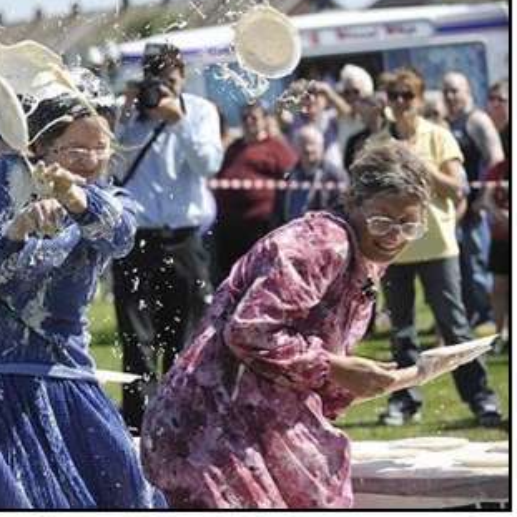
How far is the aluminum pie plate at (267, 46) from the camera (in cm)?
916.3
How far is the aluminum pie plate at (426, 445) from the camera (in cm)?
1153.5
